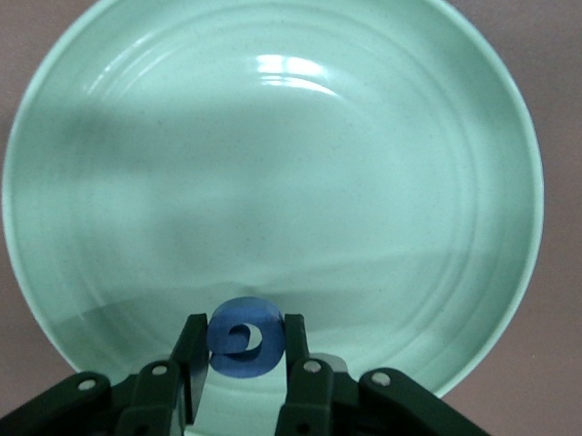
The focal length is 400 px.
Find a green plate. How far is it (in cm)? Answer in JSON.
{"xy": [269, 149], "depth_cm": 16.0}
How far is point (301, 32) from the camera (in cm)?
14.6
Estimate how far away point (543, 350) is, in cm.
18.6
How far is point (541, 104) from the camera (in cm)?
15.6
